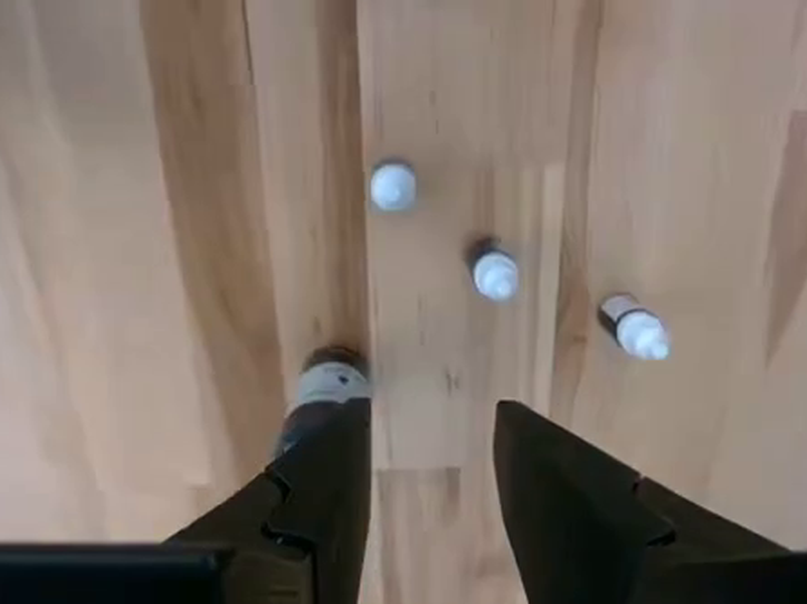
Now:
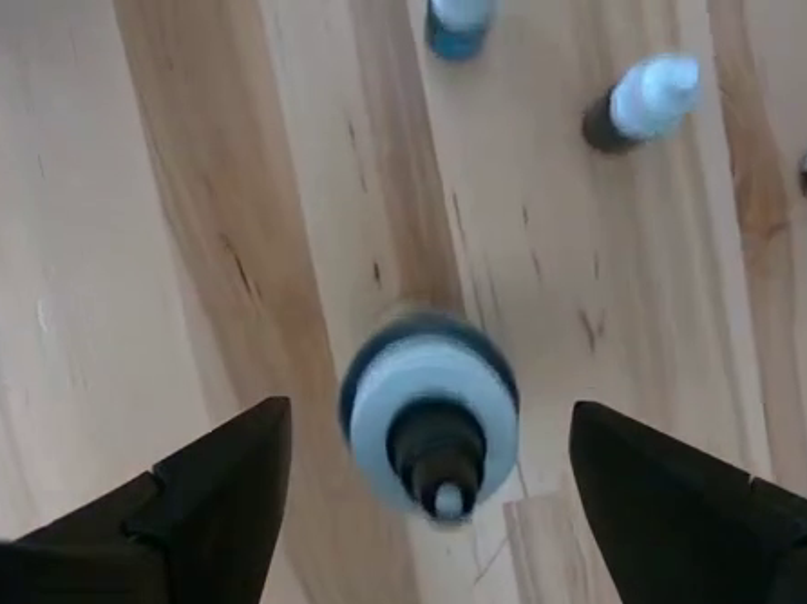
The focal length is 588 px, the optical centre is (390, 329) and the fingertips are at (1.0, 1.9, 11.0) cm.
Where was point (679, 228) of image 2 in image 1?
[517, 330]
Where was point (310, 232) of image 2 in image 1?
[276, 295]
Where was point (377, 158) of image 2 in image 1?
[327, 259]
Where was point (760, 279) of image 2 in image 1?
[562, 366]
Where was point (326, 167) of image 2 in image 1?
[293, 257]
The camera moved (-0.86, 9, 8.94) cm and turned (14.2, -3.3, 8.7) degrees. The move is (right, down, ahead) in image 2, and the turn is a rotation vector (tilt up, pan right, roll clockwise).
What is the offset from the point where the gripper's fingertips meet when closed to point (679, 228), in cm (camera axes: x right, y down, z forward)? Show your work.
Match in image 1: (517, 330)
Lens distortion: small
Without the rotation = (517, 330) rotated by (-14.2, 3.3, -8.7) degrees = (567, 456)
Parallax in y = 456 - 228 = 228 px
Pixels from centre = 456 - 329 = 127 px
Depth = (focal length × move down - pixels from centre × move ahead) / parallax = (588 × 9 - 127 × 8.94) / 228 = (5292 - 1135.38) / 228 = 4156.62 / 228 = 18.2 cm
Right of the camera = (x - centre x) × depth / focal length = (679 - 390) × 18.2 / 588 = 8.9 cm
Down from the camera = (y - centre y) × depth / focal length = (228 - 329) × 18.2 / 588 = -3.1 cm
Offset = (right, down, depth) - fingertips = (8.9, -3.1, 18.2) - (1.0, 1.9, 11.0) = (7.9, -5.0, 7.2) cm
Between the fingers? no
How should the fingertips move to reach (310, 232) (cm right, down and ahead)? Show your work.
Match in image 1: (276, 295)
Lens distortion: small
Without the rotation = (276, 295) rotated by (-14.2, 3.3, -8.7) degrees = (316, 457)
Parallax in y = 457 - 232 = 225 px
Pixels from centre = 457 - 329 = 128 px
Depth = (focal length × move down - pixels from centre × move ahead) / parallax = (588 × 9 - 128 × 8.94) / 225 = (5292 - 1144.32) / 225 = 4147.68 / 225 = 18.4 cm
Right of the camera = (x - centre x) × depth / focal length = (310 - 390) × 18.4 / 588 = -2.5 cm
Down from the camera = (y - centre y) × depth / focal length = (232 - 329) × 18.4 / 588 = -3.0 cm
Offset = (right, down, depth) - fingertips = (-2.5, -3.0, 18.4) - (1.0, 1.9, 11.0) = (-3.5, -4.9, 7.4) cm
Between the fingers? no
